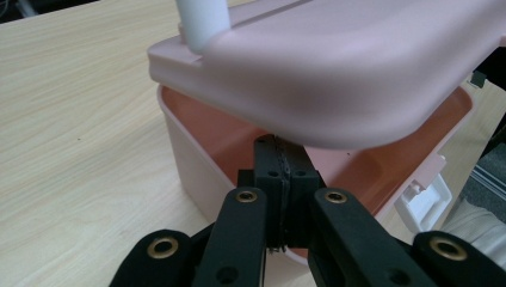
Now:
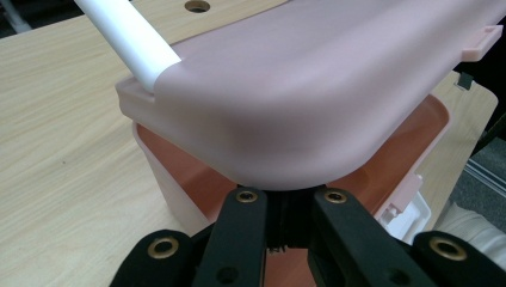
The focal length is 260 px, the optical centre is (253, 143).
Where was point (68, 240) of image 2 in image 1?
[82, 214]
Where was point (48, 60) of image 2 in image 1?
[65, 41]
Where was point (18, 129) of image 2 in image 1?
[35, 105]
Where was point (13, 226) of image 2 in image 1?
[30, 197]
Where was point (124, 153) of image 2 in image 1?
[139, 133]
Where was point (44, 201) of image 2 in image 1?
[60, 175]
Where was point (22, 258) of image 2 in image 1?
[37, 228]
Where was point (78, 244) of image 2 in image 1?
[92, 218]
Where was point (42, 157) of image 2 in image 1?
[58, 133]
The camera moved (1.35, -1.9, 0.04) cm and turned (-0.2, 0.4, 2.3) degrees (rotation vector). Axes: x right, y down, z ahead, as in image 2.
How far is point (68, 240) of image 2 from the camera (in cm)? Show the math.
Same point in image 1: (82, 214)
Lens distortion: small
Corrected for the turn = (82, 214) rotated by (0.2, -0.4, -2.3) degrees = (83, 220)
Disparity in y = 220 − 240 = -20 px
Pixels from centre = 220 − 143 = 77 px
Depth = (focal length × move down − pixels from centre × move ahead) / disparity = (260 × (-1.9) − 77 × 0.04) / (-20) = (-494 − 3.08) / (-20) = -497.08 / (-20) = 24.9 cm
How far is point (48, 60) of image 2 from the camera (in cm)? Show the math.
Same point in image 1: (65, 41)
Lens distortion: small
Corrected for the turn = (65, 41) rotated by (0.2, -0.4, -2.3) degrees = (58, 47)
Disparity in y = 47 − 60 = -13 px
Pixels from centre = 47 − 143 = -96 px
Depth = (focal length × move down − pixels from centre × move ahead) / disparity = (260 × (-1.9) − (-96) × 0.04) / (-13) = (-494 − (-3.84)) / (-13) = -490.16 / (-13) = 37.7 cm
